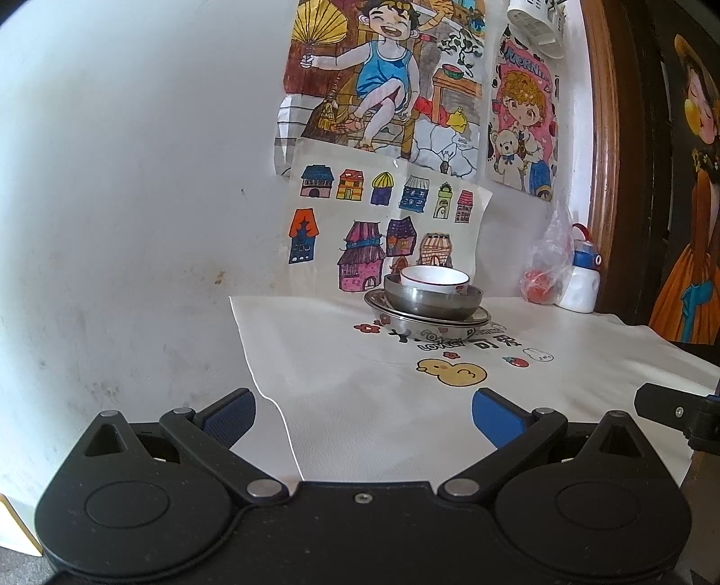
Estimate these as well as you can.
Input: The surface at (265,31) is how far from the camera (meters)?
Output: 0.338 m.
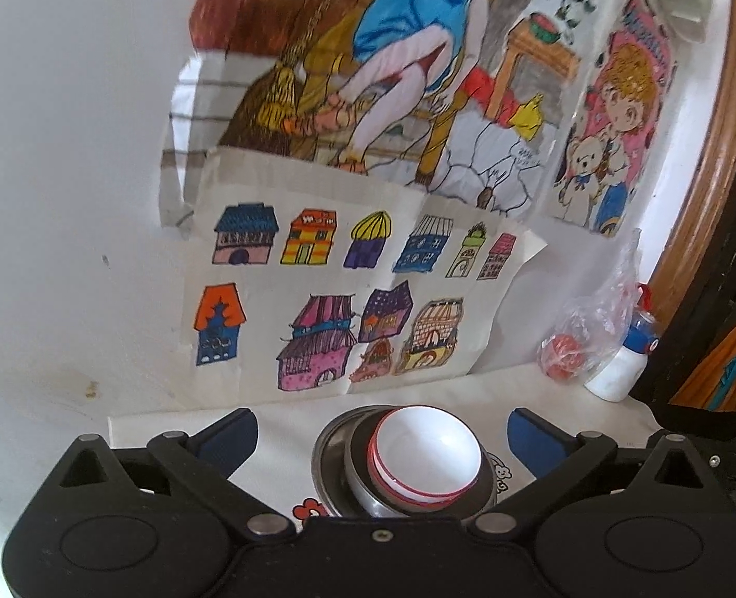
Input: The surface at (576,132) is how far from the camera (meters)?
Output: 0.380 m.
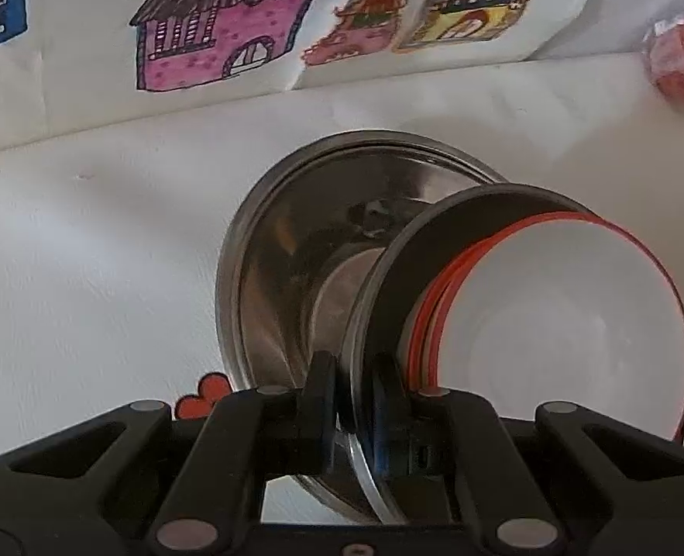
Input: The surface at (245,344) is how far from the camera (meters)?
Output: 0.179 m.
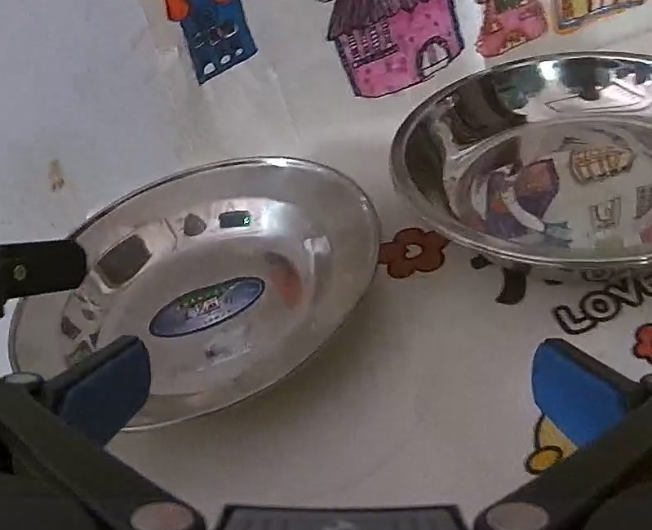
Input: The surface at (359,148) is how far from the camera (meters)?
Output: 0.317 m.
